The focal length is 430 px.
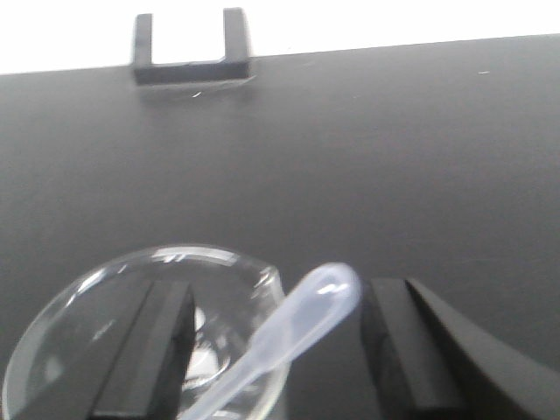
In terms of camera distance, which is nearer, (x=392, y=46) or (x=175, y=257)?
(x=175, y=257)

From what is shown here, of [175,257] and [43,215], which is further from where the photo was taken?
[43,215]

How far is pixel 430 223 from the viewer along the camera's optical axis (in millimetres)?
317

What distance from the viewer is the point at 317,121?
0.463 metres

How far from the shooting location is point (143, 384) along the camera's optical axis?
0.076 m

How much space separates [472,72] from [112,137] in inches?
17.24

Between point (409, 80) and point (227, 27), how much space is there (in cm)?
24.7

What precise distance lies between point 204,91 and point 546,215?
391 millimetres

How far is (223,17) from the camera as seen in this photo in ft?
1.911

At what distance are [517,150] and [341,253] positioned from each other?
0.214m

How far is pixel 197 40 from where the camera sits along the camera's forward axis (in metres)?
0.564

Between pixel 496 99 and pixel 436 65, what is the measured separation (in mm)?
120

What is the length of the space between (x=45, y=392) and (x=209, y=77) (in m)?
0.525

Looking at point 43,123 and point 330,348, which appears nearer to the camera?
point 330,348

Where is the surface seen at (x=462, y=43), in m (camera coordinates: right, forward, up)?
(0.268, 0.641, 0.225)

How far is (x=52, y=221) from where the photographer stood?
0.342 m

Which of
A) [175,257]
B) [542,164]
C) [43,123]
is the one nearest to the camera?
[175,257]

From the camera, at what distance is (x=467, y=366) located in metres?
0.075

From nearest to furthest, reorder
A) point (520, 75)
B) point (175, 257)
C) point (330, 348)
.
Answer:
1. point (175, 257)
2. point (330, 348)
3. point (520, 75)

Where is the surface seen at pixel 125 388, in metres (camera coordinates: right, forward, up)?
(-0.026, 0.074, -0.033)

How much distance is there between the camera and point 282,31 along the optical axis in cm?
62.4

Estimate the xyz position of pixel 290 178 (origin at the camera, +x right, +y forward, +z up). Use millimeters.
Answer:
(9, 378, 16)

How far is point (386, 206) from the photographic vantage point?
0.337m
